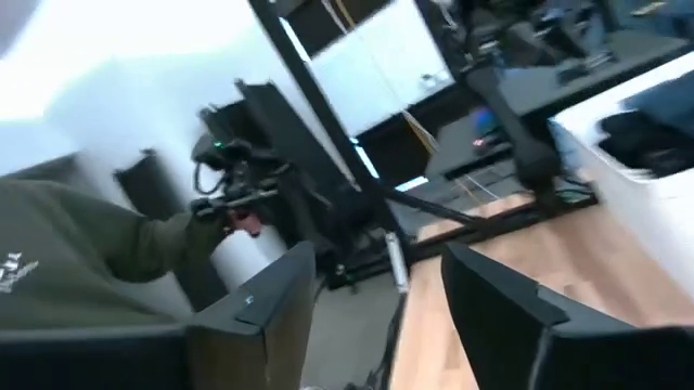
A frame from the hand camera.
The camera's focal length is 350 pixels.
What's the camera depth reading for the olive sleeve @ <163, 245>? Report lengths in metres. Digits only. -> 0.77
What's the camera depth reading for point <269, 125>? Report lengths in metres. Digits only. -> 2.72
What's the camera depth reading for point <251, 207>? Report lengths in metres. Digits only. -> 0.76
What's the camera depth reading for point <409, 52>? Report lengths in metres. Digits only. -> 3.08
